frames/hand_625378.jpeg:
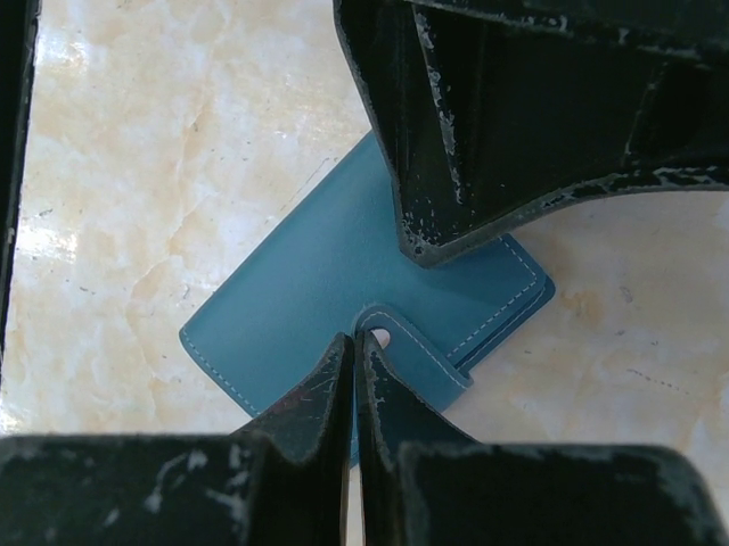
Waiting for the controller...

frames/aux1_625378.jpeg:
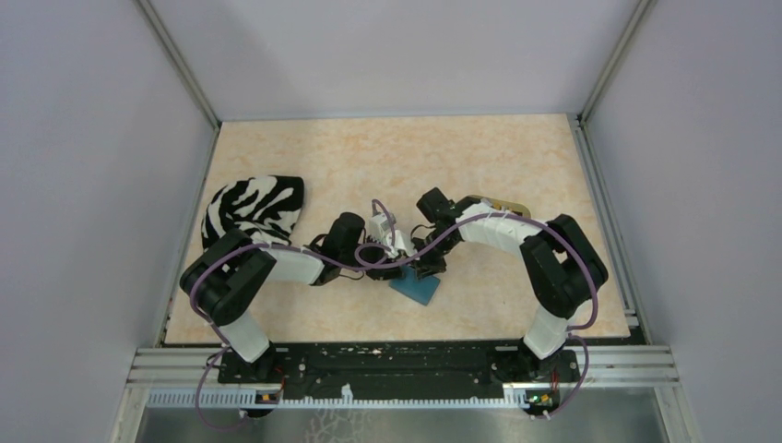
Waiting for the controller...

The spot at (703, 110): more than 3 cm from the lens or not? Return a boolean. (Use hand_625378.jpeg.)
true

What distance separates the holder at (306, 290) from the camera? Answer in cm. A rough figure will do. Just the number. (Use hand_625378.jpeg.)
16

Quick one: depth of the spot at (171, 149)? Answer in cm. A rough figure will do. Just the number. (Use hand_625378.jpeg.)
17

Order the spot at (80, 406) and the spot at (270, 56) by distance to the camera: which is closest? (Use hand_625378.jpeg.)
spot at (270, 56)

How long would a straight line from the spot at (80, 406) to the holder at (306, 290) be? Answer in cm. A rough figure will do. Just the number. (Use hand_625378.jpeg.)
11

